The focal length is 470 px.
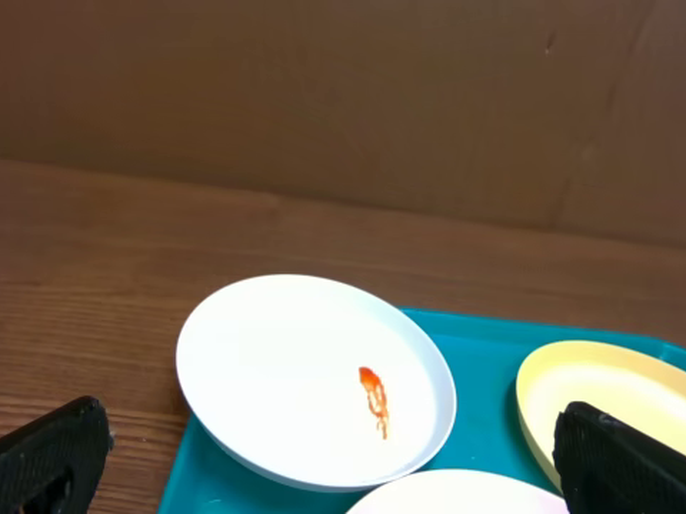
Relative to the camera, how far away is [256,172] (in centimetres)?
60.6

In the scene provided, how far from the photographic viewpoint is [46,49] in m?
0.530

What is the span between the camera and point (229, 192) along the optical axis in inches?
23.17

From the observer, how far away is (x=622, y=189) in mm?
618

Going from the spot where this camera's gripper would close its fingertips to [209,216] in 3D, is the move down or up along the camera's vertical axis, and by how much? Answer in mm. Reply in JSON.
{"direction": "up", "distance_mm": 81}

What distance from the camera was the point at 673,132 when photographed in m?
0.578

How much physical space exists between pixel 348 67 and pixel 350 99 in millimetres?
36

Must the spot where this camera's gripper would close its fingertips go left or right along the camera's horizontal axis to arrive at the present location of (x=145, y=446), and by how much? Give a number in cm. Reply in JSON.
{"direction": "left", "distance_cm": 11.3}

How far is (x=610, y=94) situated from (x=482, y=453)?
46.9cm

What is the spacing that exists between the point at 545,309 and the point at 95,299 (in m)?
0.412

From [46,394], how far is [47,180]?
1.170 feet

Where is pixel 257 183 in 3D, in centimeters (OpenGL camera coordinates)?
(-11.3, 9.8, -61.5)

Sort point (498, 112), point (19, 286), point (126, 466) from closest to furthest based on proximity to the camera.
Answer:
point (126, 466), point (19, 286), point (498, 112)

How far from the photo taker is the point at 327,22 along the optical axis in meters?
0.511

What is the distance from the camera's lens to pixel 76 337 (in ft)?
1.096

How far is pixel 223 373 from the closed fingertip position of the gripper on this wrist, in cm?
22.6

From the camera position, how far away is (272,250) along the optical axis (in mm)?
482

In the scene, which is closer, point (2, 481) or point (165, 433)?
point (2, 481)

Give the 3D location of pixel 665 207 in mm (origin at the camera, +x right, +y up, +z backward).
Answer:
(437, 67, -635)

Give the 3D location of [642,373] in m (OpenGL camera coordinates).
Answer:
(0.241, -0.094, -0.376)

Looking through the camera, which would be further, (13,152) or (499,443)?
(13,152)

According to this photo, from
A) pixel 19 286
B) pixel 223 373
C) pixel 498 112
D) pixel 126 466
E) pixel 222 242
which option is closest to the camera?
pixel 126 466

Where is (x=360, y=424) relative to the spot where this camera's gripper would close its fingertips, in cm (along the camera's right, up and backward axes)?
(1.4, -7.4, -20.2)

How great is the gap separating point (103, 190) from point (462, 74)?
1.459 ft

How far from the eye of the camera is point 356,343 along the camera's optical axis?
358 mm

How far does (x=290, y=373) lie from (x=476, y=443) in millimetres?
132
